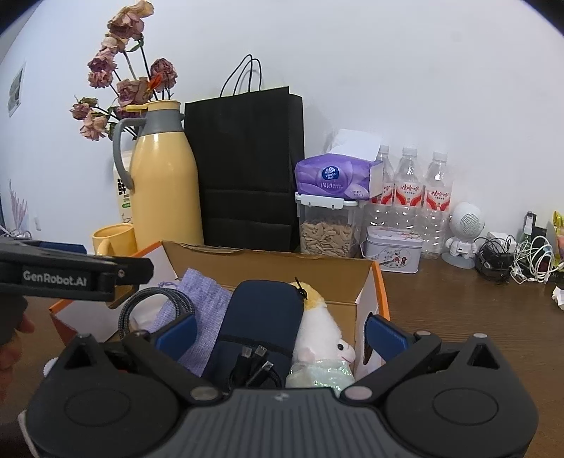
I need to know: is the white plush sheep at (324, 331) over 10 centimetres from the camera? (yes/no)
Answer:
Yes
Of the navy case at (263, 310) and the point at (345, 305), which sits deeper in the scene?
Answer:
point at (345, 305)
Is the point at (238, 356) nearer than 30 centimetres to the camera or not? (yes/no)
Answer:
Yes
Give the range difference of the point at (281, 52) relative to the point at (382, 345). [cm] Digits only.
Answer:
35.8
Is it the point at (147, 67) or the point at (443, 187) that's closer to the camera?
Answer:
point at (443, 187)
What's the range from the camera to the point at (473, 183)? [cm] Digits only.
Answer:
45.4
